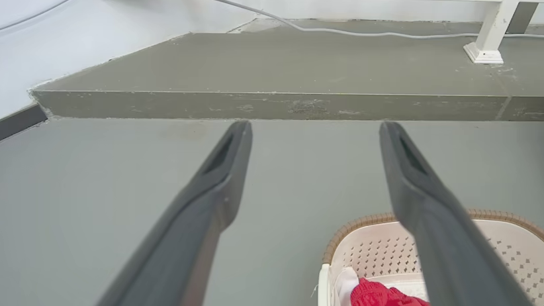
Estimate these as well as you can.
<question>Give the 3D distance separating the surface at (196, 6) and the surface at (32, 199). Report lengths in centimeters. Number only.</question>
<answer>53.5</answer>
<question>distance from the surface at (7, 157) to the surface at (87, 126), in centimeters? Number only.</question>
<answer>15.4</answer>
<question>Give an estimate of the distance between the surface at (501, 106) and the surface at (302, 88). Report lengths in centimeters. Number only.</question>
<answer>42.5</answer>
